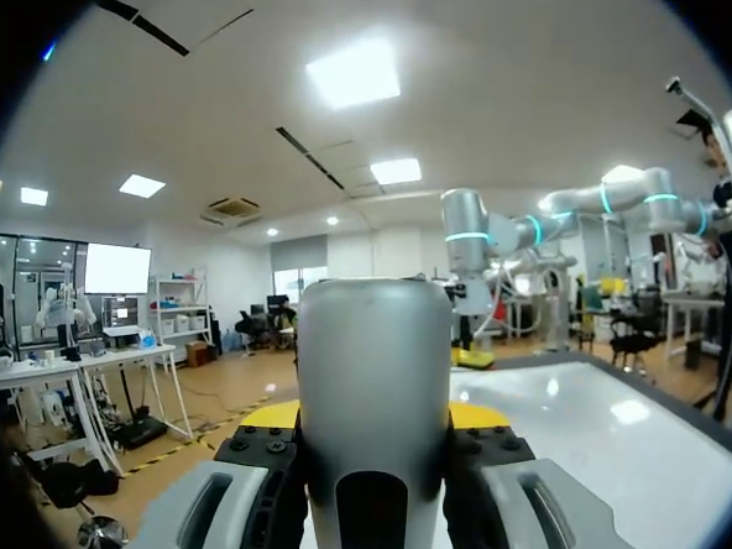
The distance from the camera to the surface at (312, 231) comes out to 5.34 m.
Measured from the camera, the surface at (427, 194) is 3.99 m away.
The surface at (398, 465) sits 0.06 m from the camera.
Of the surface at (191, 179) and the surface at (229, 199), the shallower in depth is the surface at (191, 179).
